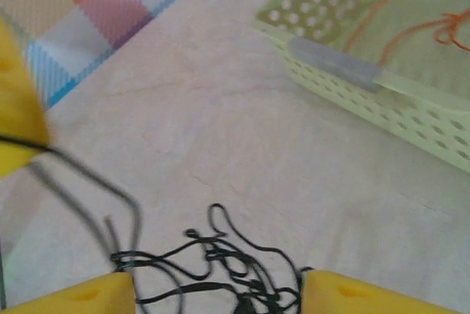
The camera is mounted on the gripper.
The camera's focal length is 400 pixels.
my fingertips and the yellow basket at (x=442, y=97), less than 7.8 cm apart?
No.
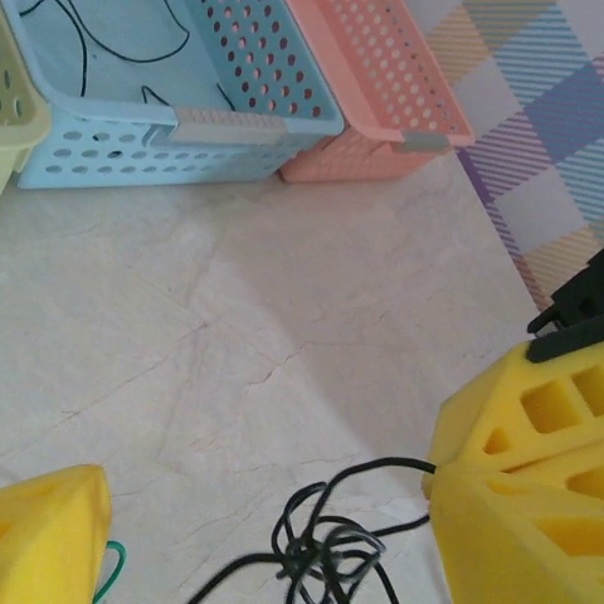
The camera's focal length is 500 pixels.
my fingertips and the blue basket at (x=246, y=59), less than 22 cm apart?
No.
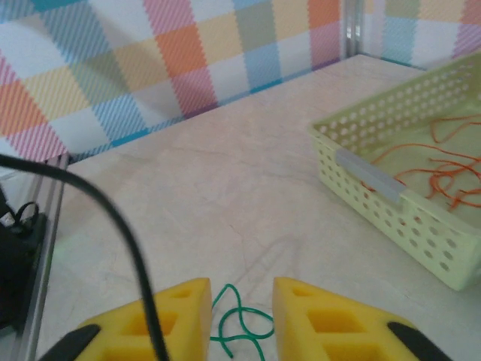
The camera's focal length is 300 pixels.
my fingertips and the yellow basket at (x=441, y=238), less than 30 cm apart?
Yes.
